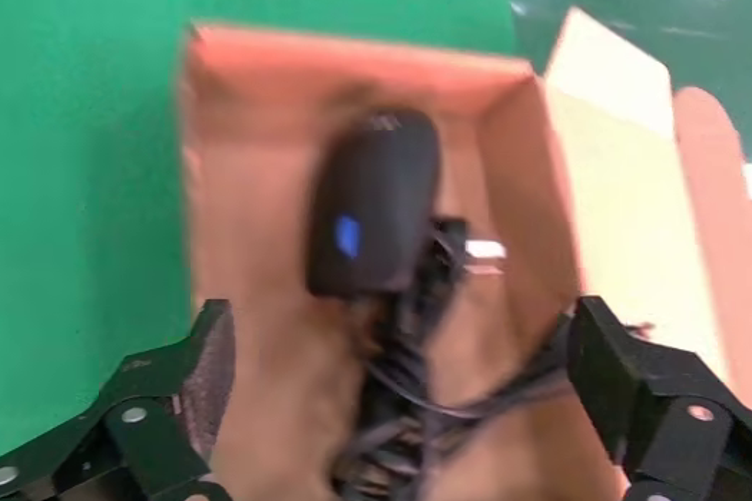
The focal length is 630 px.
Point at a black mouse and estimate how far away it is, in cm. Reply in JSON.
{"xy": [377, 179], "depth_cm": 26.5}
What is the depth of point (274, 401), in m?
0.28
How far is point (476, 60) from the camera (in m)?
0.30
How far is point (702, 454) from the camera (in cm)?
9.5
